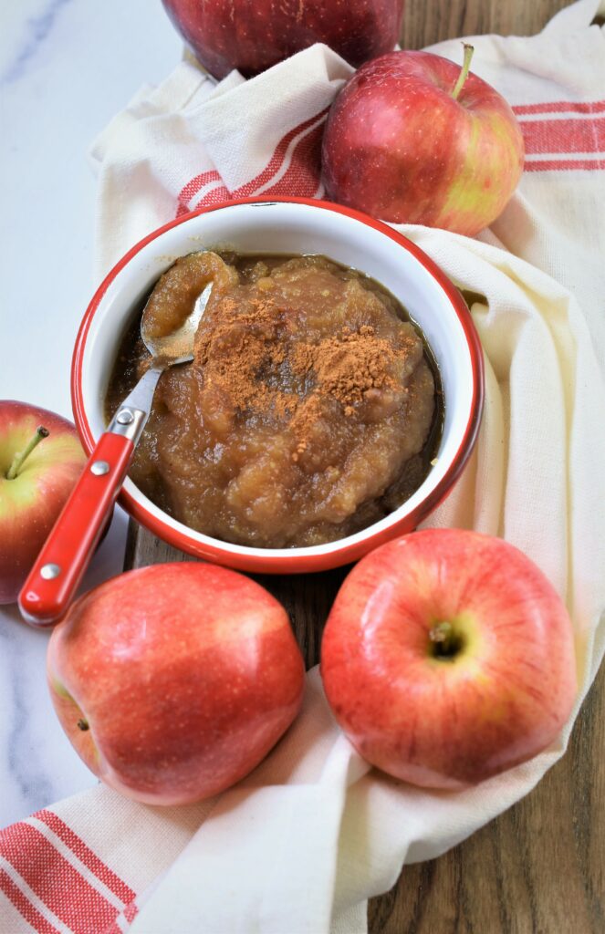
Measure the width of the bowl of applesauce at (286,384) from the image. Tell me briefly.

Looks like 135 mm.

Measure the width of the apple with green patch at (448,658) from the image. Tell me briefly.

Looks like 75 mm.

Measure the width of the white and red bowl at (291,237) from the image. Tell me briefly.

Looks like 136 mm.

Measure the width of the red apple at (175,679) from the image. Tell me briefly.

Looks like 76 mm.

Give the depth of the bowl of applesauce at (286,384) relative to the camera. Tell me briefly.

I'd say 459 mm.

